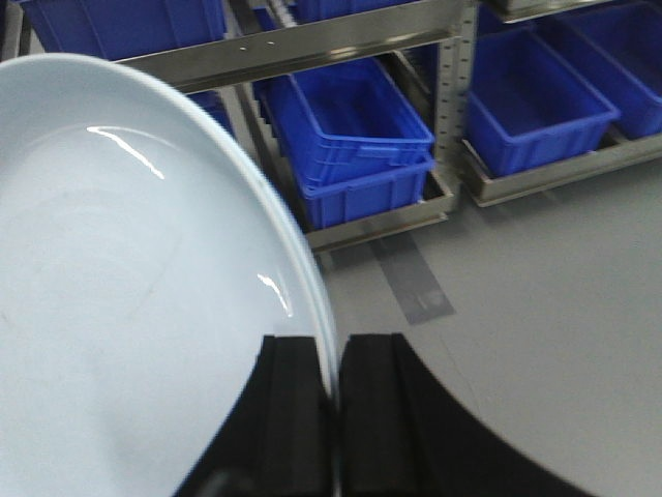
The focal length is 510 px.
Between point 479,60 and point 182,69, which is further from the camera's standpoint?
point 479,60

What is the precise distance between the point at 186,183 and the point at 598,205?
1644mm

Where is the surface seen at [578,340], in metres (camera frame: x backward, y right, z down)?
(-1.297, 0.624, 0.273)

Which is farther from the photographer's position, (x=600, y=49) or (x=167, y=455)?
(x=600, y=49)

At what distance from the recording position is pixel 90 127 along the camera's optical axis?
6.77 inches

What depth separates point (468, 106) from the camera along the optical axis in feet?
4.302

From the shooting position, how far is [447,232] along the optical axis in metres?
1.525

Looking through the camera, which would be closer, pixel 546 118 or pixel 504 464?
pixel 504 464

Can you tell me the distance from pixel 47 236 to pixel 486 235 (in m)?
1.452

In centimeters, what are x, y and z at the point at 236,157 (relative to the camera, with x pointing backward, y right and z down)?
(-13.1, -2.4, -1.9)

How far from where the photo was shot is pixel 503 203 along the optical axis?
63.23 inches

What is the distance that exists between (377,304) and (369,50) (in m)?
0.704

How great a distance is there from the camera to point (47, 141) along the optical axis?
0.174 m

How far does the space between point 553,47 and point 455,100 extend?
598 millimetres

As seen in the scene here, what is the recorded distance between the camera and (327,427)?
0.303 feet

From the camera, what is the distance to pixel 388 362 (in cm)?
10.4

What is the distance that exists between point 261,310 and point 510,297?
4.365 feet

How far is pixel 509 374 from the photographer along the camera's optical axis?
1257 millimetres

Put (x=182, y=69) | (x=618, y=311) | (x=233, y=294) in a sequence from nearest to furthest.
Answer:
(x=233, y=294) → (x=182, y=69) → (x=618, y=311)

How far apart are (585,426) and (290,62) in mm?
1037

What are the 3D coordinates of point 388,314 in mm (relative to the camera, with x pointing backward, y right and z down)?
(-1412, 160, 228)

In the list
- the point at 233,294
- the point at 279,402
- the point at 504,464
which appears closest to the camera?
the point at 504,464

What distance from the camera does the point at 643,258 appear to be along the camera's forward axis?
1437mm
